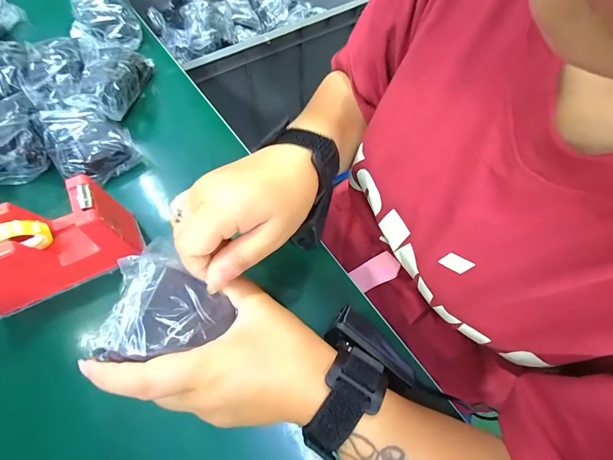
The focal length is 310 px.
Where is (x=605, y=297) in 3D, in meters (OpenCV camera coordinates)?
(0.136, 0.031, 0.143)

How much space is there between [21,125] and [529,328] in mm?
475

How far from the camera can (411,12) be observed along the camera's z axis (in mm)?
215

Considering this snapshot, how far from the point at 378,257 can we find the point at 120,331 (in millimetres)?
262

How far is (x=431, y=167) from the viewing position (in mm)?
210

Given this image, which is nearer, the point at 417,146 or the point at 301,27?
the point at 417,146

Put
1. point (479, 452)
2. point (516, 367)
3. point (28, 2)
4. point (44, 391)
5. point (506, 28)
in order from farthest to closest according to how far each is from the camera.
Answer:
point (28, 2), point (44, 391), point (516, 367), point (479, 452), point (506, 28)

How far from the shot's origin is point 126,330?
6.83 inches

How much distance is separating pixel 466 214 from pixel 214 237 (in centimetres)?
15.3

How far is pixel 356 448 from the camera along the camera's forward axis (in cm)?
17.6

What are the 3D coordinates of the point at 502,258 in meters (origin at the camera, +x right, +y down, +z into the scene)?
(0.109, 0.016, 0.174)

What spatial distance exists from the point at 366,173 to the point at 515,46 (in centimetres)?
12.8

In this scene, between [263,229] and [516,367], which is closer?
[263,229]

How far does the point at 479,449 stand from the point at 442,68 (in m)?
0.232

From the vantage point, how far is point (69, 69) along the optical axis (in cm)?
35.4

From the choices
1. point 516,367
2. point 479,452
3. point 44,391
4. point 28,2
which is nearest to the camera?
point 479,452

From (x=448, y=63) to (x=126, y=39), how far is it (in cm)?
41.7

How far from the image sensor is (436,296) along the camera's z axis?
8.67 inches

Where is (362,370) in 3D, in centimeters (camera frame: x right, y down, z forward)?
(3.4, 8.5, 18.9)

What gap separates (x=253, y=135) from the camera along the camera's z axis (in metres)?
0.789

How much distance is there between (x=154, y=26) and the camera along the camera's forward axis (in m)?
0.760

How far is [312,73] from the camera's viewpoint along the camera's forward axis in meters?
0.718

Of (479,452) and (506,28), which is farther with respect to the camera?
(479,452)
